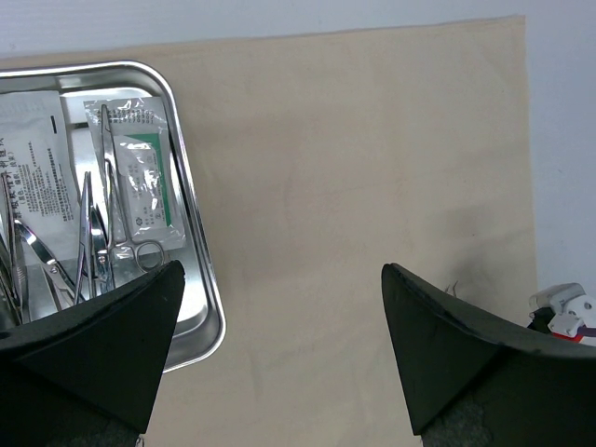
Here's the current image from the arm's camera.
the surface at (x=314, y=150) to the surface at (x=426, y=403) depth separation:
261mm
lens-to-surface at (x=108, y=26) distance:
284mm
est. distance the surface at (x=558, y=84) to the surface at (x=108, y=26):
534mm
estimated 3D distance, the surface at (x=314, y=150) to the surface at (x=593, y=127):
444mm
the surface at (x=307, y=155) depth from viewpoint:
359mm
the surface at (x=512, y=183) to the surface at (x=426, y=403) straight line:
458mm
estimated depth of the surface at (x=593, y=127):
519mm
